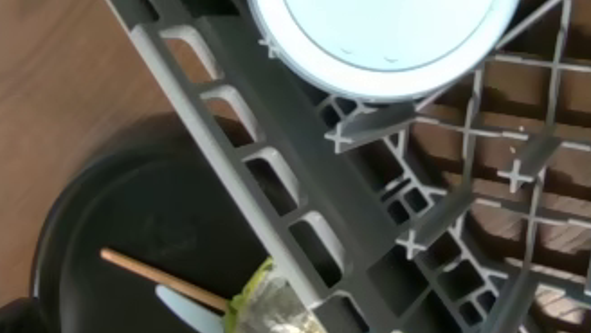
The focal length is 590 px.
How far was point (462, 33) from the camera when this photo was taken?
0.655ft

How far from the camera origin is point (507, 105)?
29.4 centimetres

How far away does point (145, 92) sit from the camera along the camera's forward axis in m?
0.43

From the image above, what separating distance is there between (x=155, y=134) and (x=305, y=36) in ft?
0.83

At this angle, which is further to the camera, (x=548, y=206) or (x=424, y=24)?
(x=548, y=206)

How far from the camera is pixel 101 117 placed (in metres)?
0.46

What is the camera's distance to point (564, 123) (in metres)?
0.28

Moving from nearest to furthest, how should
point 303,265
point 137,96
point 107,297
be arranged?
point 303,265, point 137,96, point 107,297

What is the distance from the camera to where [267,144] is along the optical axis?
300mm

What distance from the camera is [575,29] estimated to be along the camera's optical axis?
267 mm

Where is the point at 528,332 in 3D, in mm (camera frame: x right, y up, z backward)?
(123, -87, -302)

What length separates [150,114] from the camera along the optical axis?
43.6cm

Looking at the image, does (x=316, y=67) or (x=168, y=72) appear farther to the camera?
(x=168, y=72)

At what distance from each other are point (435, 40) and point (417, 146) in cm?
12.9

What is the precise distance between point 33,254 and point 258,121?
13.31 inches

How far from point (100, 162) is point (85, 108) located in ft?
0.16

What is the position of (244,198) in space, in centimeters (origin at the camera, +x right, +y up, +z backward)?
(-2.3, -1.4, -27.3)

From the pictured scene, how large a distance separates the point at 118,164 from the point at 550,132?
0.31 meters

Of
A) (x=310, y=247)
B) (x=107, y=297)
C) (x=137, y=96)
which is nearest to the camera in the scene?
(x=310, y=247)

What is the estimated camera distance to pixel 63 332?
0.54m

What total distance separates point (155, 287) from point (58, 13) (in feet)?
0.74

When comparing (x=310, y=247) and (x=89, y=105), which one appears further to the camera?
(x=89, y=105)

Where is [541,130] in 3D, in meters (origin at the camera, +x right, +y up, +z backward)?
(0.123, 0.018, -0.280)
